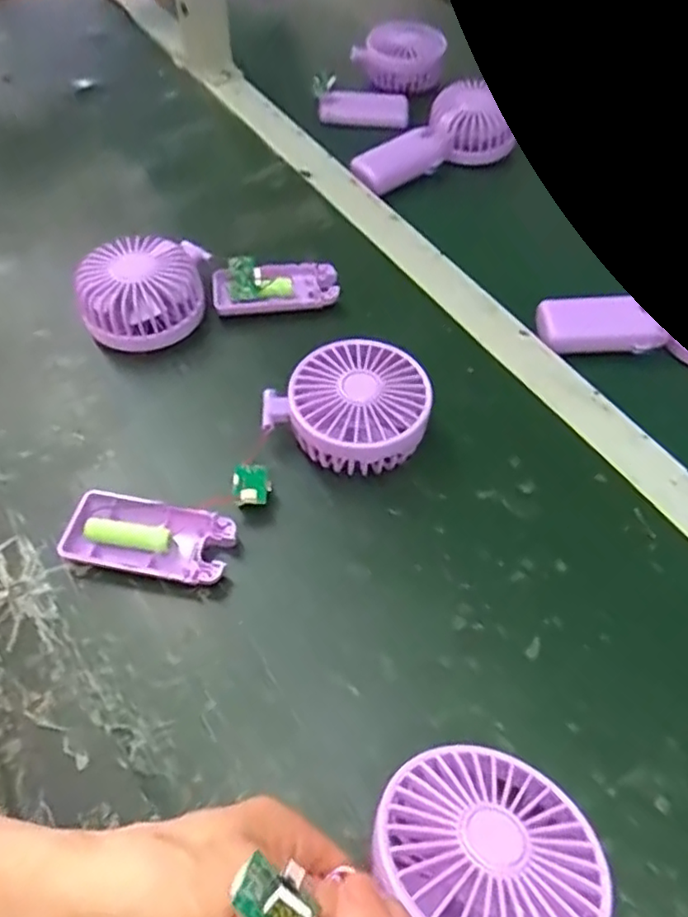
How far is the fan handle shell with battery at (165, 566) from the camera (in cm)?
37.5
